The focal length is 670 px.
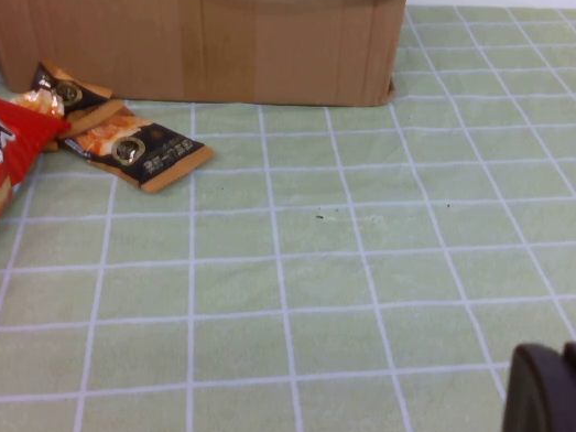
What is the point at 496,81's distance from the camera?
533 millimetres

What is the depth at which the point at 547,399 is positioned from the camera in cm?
9.3

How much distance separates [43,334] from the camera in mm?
331

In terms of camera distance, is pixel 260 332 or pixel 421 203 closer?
pixel 260 332

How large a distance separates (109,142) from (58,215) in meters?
0.057

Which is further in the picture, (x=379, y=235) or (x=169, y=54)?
(x=169, y=54)

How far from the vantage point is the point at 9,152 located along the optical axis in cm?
36.4

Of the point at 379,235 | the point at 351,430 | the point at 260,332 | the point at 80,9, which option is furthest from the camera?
the point at 80,9

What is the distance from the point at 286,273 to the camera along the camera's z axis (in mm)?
366

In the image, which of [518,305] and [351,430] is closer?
[351,430]

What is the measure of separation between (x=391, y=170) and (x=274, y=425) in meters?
0.202

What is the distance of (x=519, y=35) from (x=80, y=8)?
1.230ft

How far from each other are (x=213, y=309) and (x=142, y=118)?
0.616 ft

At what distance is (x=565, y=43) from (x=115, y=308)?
45.6 cm

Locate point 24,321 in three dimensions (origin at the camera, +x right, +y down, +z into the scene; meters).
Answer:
(-0.131, 0.053, 0.337)

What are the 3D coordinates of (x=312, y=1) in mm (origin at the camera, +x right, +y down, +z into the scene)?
(16, -138, 432)

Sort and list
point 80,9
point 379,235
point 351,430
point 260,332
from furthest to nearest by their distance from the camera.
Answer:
point 80,9 > point 379,235 > point 260,332 > point 351,430

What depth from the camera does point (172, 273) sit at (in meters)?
0.364

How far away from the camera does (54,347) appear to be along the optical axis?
0.325 metres

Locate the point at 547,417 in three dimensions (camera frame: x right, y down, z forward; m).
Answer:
(0.035, 0.027, 0.091)

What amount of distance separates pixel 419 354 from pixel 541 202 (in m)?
0.152

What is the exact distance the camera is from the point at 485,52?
0.570 metres

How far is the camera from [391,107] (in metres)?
0.499
